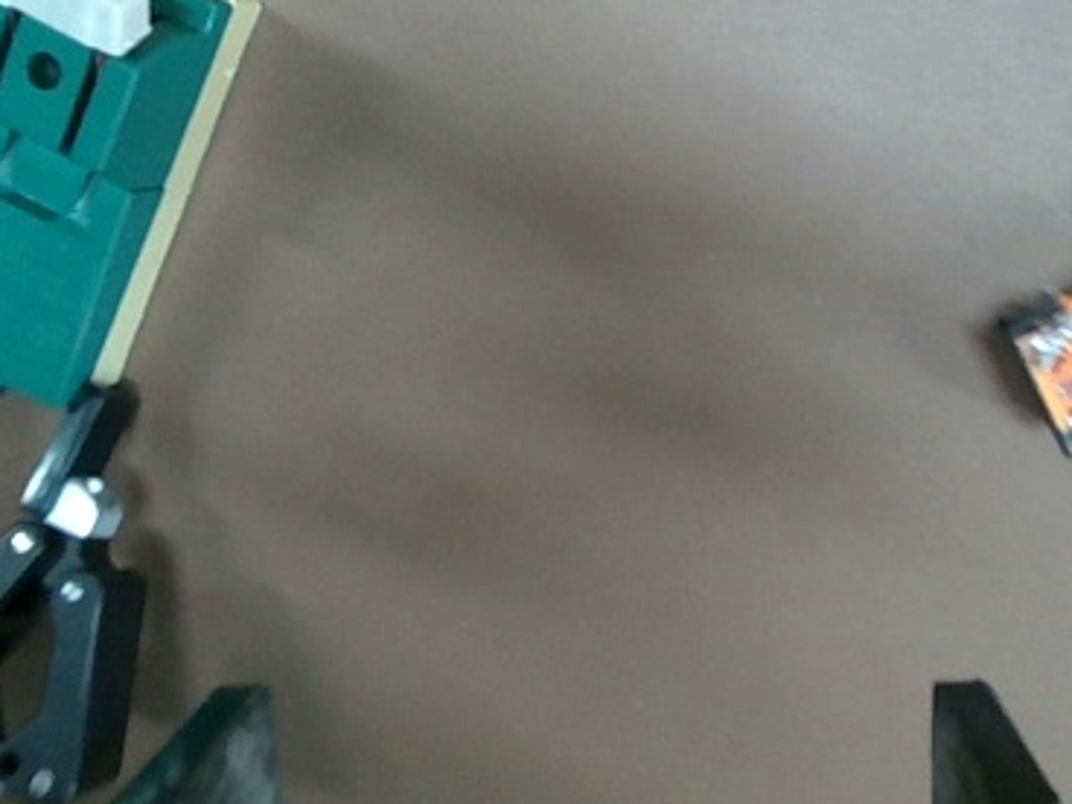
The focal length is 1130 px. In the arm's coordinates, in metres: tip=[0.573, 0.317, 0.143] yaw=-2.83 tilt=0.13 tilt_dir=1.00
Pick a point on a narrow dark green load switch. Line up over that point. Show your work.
Narrow dark green load switch: at (103, 53)
Going straight down, the gripper lands at: (681, 423)
Error right in the picture ~ -0.129 m
Error up in the picture ~ 0.101 m
Picture right, in the arm's axes = (cos(yaw), sin(yaw)) = (cos(-2.83), sin(-2.83)) = (-0.952, -0.307)
Picture up, in the arm's axes = (-sin(yaw), cos(yaw)) = (0.307, -0.952)
Move = error right * picture right + error up * picture up = -0.129 * (-0.952, -0.307) + 0.101 * (0.307, -0.952) = (0.154, -0.057) m
Target = tip + move = (0.573, 0.317) + (0.154, -0.057) = (0.727, 0.260) m
Length of the move = sqrt(0.154**2 + (-0.057)**2) = 0.164 m
Already lined up (within 0.02 m)? 0.164 >= 0.02, so no
